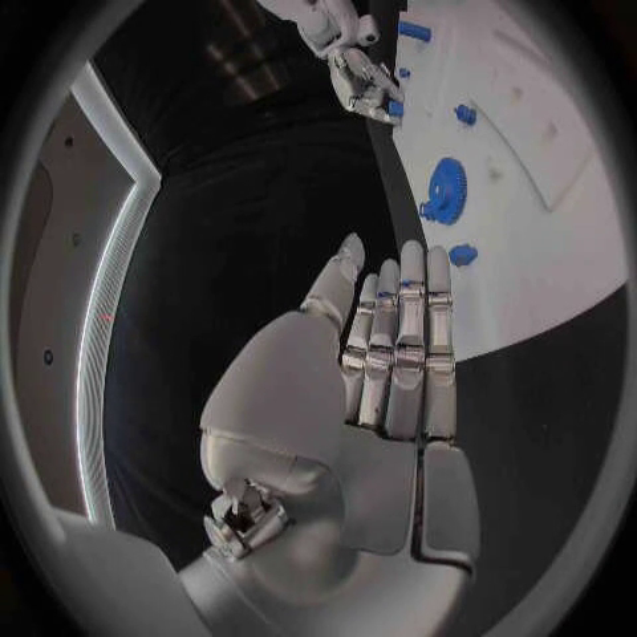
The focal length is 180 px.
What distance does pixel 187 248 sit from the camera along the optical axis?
676mm

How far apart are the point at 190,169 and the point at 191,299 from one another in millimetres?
958

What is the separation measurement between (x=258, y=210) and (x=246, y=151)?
53.3cm

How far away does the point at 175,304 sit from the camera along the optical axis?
1.919 feet

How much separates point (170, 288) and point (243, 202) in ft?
1.508

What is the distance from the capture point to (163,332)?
546 millimetres

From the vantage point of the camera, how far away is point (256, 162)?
84.4cm

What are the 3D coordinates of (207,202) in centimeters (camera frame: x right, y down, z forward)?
(-61.0, -50.2, 77.6)

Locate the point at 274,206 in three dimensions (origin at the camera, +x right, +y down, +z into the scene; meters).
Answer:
(-0.207, -0.394, 0.714)

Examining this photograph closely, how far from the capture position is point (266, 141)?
3.012 ft

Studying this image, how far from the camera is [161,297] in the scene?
0.593 m

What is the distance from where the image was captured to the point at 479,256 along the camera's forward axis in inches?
4.65

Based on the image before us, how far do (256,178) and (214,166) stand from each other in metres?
0.417

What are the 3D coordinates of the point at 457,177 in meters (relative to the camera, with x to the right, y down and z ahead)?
(0.127, -0.107, 0.120)

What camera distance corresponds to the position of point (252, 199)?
0.747m

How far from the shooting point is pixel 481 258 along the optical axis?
0.117m
